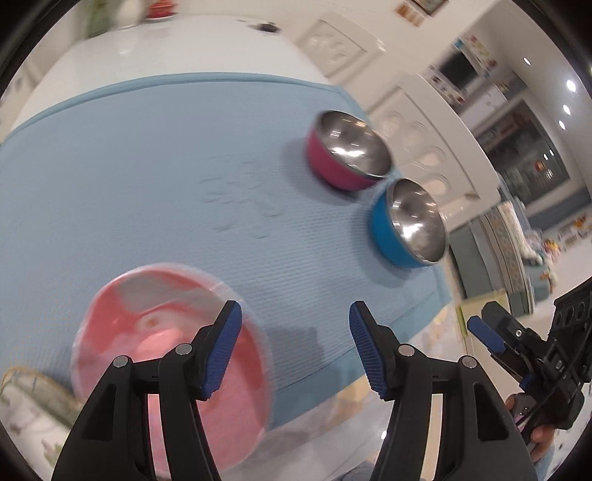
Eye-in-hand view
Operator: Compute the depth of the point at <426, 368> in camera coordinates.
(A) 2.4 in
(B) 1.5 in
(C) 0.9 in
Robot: (A) 2.4 in
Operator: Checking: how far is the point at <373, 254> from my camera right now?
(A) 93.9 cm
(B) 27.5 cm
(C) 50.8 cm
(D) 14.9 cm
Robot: (B) 27.5 cm
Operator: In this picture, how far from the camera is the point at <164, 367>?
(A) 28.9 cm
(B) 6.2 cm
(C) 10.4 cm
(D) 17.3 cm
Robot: (B) 6.2 cm
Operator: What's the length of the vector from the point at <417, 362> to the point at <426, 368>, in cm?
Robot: 0.5 cm
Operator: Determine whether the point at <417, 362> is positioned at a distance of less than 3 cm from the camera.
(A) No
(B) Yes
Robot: (A) No
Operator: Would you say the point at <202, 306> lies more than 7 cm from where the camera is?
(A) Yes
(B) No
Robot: (A) Yes
